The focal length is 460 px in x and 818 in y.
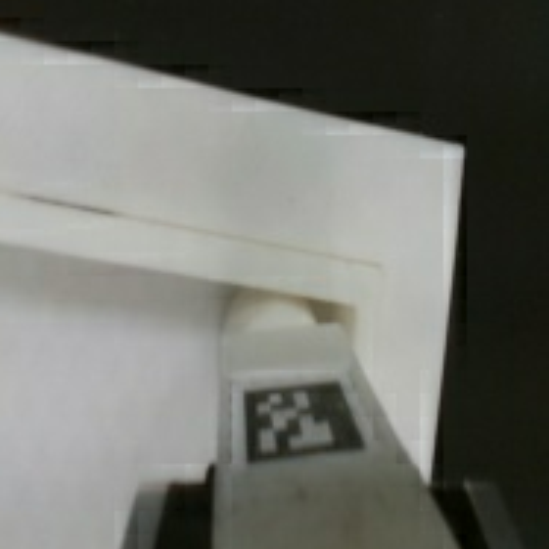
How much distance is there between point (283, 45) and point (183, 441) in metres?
0.079

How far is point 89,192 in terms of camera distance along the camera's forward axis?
0.382 ft

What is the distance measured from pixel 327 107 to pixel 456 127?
4.4cm

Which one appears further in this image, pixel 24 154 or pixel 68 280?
pixel 68 280

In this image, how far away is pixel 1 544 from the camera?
5.96 inches

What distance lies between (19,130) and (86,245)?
22 millimetres

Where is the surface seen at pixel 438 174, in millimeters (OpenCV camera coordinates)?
(45, -15, 127)

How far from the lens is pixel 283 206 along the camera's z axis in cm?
12.2

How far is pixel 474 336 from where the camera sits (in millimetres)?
163

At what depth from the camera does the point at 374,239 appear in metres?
0.127

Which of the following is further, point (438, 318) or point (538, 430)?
point (538, 430)

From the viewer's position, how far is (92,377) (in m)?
0.148

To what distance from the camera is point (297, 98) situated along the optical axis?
0.147 m

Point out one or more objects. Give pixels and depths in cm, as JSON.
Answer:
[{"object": "panel", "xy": [127, 300], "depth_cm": 14.7}, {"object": "leg", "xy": [271, 312], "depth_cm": 12.9}]

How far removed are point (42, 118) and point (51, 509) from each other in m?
0.076

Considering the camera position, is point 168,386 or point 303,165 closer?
point 303,165

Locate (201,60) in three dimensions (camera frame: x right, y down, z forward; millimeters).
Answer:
(-22, -37, 142)

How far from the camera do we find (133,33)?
139 millimetres
